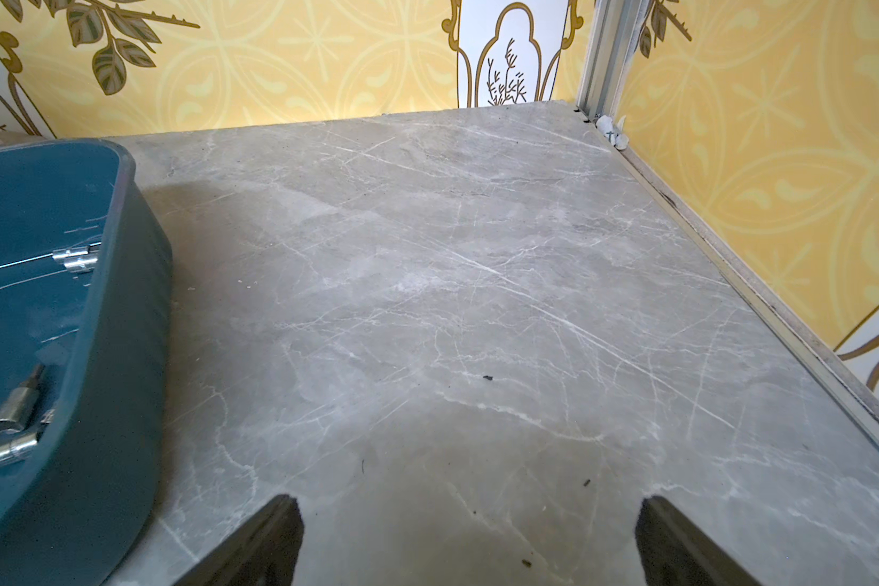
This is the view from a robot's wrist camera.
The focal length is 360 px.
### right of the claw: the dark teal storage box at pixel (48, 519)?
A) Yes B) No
B

